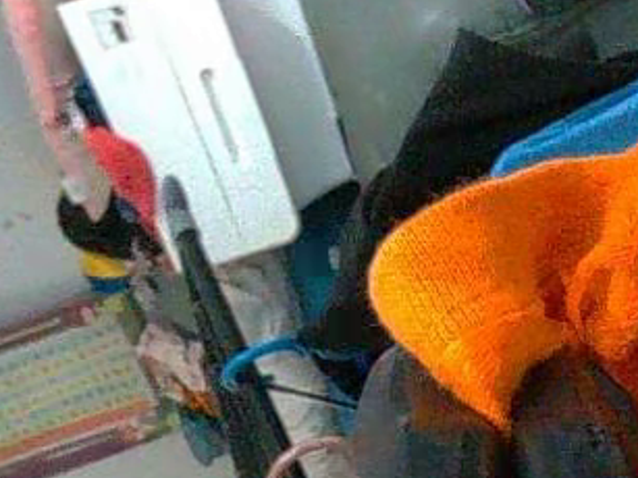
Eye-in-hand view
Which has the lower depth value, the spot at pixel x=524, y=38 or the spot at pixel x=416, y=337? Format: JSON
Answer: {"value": "spot at pixel x=416, y=337"}
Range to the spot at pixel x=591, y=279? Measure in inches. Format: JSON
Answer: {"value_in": 3.1}
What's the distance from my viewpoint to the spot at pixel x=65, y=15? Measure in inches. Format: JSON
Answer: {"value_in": 40.3}
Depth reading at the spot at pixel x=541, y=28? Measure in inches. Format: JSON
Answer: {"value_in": 33.8}
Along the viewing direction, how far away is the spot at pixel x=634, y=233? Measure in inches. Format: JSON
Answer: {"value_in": 3.0}
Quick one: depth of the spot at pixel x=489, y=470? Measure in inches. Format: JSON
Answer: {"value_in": 2.6}
